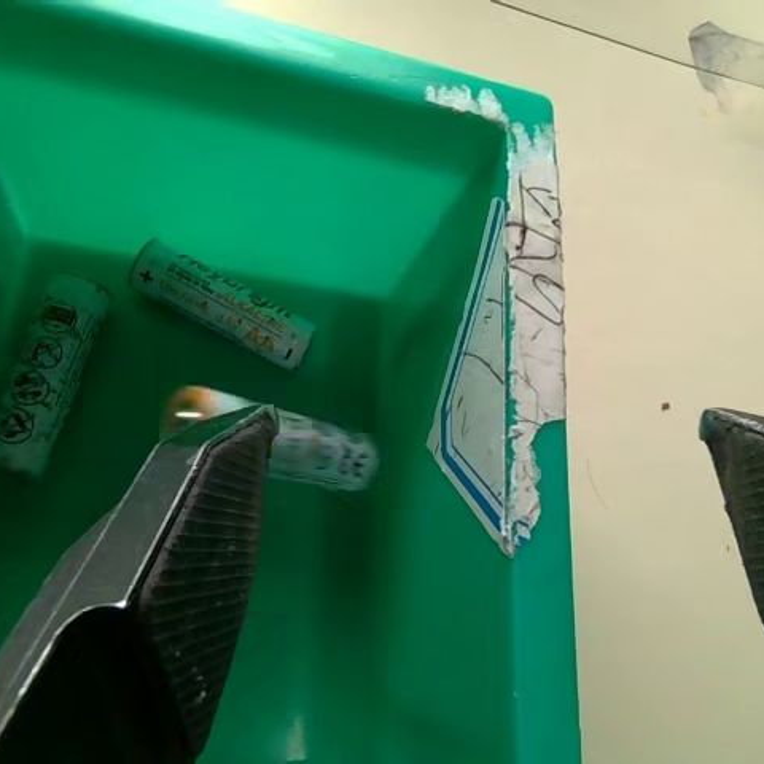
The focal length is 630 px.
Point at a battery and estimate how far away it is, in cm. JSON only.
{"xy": [167, 274], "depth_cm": 17.3}
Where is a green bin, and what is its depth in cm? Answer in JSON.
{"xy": [185, 126], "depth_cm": 13.4}
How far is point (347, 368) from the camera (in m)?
0.19
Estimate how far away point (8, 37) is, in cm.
11.5
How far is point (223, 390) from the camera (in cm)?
17.9
